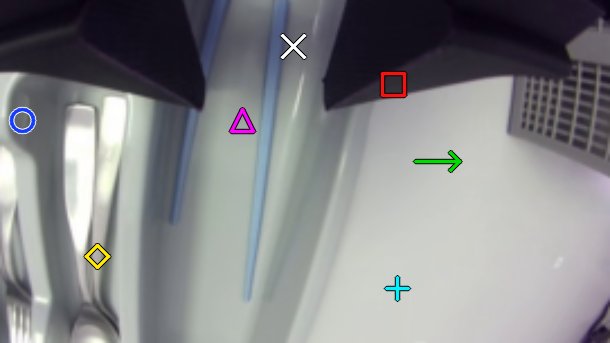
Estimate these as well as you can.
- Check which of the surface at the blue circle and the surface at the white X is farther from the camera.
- The surface at the white X, by depth.
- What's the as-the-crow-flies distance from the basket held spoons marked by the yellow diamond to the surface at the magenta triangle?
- ~4.5 inches
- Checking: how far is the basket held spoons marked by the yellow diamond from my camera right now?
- 6.0 inches from the camera.
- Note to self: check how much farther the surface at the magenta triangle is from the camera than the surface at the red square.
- It's 3.0 inches deeper.
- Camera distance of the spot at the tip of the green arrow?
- It's 8.2 inches away.
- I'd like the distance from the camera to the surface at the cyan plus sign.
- It's roughly 9.1 inches from the lens.
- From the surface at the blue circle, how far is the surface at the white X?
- About 5.2 inches, straight-line.
